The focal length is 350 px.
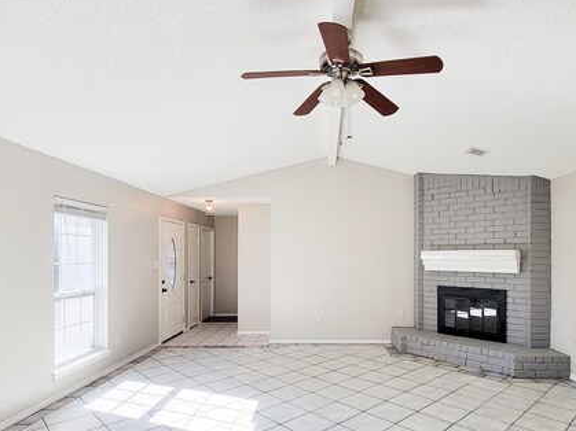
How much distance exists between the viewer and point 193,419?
290 centimetres

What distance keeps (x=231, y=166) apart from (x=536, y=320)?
14.7ft

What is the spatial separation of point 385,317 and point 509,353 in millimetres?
1889

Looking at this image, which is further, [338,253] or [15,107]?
[338,253]

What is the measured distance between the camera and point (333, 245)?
546cm

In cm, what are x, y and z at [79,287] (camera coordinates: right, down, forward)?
(-226, 84, 404)

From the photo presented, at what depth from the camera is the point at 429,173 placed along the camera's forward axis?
5.14 meters

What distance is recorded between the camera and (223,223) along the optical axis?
823cm

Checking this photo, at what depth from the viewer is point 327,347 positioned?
5.04 meters

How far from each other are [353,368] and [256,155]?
3.06m

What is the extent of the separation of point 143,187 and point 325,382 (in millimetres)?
3564

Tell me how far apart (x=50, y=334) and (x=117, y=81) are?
7.95 ft

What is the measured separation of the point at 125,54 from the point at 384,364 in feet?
13.4

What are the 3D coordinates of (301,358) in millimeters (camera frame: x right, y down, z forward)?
(214, 1989, 4526)

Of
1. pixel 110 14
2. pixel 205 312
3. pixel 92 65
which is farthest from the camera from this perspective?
pixel 205 312

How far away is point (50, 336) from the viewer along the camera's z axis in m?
3.42

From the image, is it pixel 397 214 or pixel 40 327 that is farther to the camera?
pixel 397 214

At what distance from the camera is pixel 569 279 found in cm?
360

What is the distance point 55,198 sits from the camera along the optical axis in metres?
3.66

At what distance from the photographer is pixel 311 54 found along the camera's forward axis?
2653 millimetres

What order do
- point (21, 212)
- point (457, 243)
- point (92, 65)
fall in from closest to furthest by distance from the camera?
1. point (92, 65)
2. point (21, 212)
3. point (457, 243)

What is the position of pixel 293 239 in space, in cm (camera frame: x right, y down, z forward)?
(13, 44, 555)

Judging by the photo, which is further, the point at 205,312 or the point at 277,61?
the point at 205,312
